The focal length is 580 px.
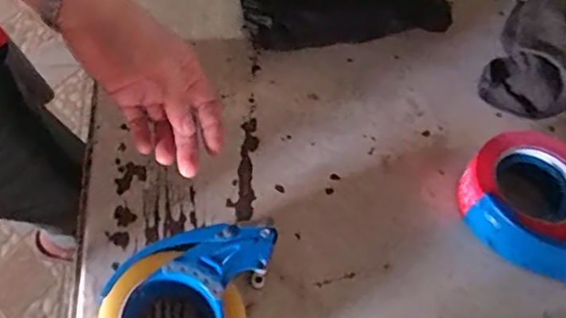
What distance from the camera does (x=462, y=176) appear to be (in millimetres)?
610

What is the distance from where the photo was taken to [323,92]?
670mm

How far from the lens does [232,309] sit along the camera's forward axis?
47.5 cm

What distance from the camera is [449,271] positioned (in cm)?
58.6

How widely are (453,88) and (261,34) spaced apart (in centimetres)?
24.0

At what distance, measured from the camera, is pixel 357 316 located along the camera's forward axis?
549 millimetres

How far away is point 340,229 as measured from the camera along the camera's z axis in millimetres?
591

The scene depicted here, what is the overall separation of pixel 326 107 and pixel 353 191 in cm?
10.5

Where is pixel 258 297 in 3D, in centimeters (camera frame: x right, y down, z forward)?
(-2.3, 12.4, 54.2)

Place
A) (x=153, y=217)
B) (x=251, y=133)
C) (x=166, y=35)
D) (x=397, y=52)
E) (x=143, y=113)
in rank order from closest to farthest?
(x=166, y=35)
(x=143, y=113)
(x=153, y=217)
(x=251, y=133)
(x=397, y=52)

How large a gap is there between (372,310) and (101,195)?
0.274 m

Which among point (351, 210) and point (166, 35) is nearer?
point (166, 35)

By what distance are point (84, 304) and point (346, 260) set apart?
0.798 ft

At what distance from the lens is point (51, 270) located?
4.152 ft

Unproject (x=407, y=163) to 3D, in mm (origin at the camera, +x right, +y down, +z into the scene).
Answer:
(129, 3, 641)

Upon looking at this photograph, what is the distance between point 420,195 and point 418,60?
0.608 ft

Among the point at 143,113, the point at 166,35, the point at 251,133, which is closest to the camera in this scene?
the point at 166,35

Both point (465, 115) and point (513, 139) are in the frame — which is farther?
point (465, 115)

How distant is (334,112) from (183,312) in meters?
0.276

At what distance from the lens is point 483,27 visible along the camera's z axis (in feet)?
2.533

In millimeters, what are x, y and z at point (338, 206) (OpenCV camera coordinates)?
(54, 47, 604)

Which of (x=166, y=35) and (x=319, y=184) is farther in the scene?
(x=319, y=184)

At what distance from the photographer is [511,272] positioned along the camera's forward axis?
1.960 ft
